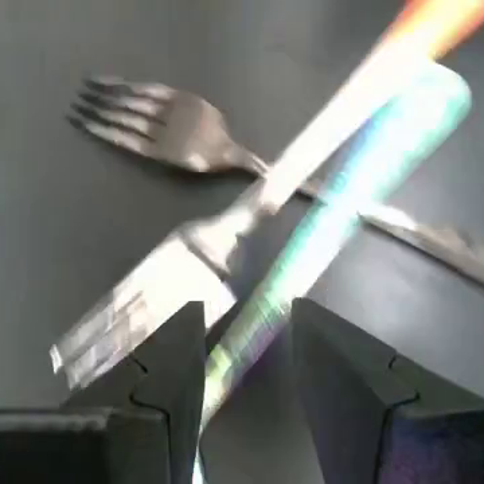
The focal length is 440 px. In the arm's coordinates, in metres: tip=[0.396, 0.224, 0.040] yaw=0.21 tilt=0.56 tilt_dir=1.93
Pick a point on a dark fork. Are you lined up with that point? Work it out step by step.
Dark fork: pixel (171, 135)
Where the gripper would land: (246, 320)
Gap right in the picture ≈ -0.024 m
Gap up in the picture ≈ 0.063 m
Picture right, in the arm's axes = (cos(yaw), sin(yaw)) = (cos(0.21), sin(0.21)) = (0.978, 0.208)
Picture up, in the arm's axes = (-sin(yaw), cos(yaw)) = (-0.208, 0.978)
Move = gap right × picture right + gap up × picture up = -0.024 × (0.978, 0.208) + 0.063 × (-0.208, 0.978) = (-0.037, 0.057) m
New position = tip + move = (0.396, 0.224) + (-0.037, 0.057) = (0.359, 0.281) m
Length of the move = √((-0.037)² + 0.057²) = 0.068 m
Lined up (within 0.02 m)? 0.068 ≥ 0.02, so no
